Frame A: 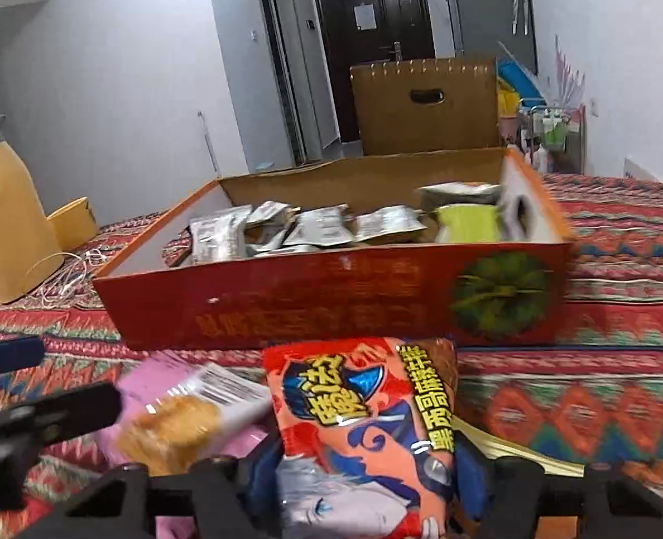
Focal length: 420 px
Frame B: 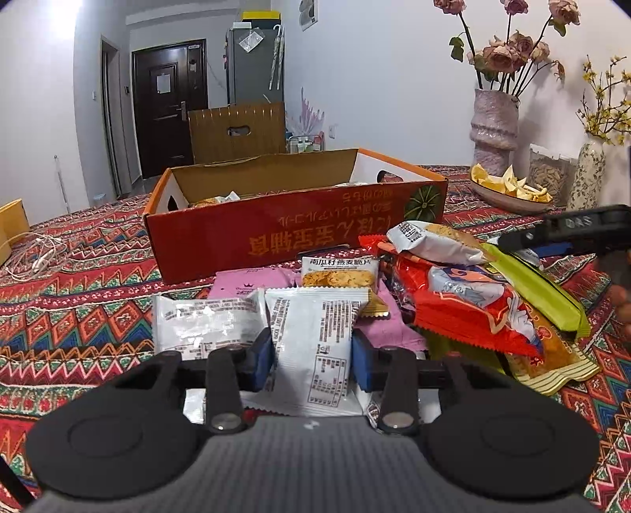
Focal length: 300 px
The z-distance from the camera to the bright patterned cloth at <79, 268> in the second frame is 27.9cm.
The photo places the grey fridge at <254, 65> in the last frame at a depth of 240.6cm.
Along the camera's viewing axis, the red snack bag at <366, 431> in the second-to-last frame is 12.2cm out.
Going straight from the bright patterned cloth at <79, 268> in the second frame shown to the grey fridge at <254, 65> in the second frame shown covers 290.9cm.
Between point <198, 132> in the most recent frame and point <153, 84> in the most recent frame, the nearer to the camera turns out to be point <198, 132> in the most recent frame.
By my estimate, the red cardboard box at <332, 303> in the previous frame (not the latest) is 24.2cm from the camera.
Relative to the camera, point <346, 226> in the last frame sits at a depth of 29.9cm.
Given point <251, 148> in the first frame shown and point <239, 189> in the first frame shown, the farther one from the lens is point <251, 148> in the first frame shown.
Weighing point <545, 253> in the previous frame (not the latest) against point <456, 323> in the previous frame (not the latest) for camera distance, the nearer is point <545, 253> in the previous frame (not the latest).
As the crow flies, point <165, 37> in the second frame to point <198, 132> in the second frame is 393.6cm.
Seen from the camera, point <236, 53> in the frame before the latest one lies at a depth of 262.8cm.
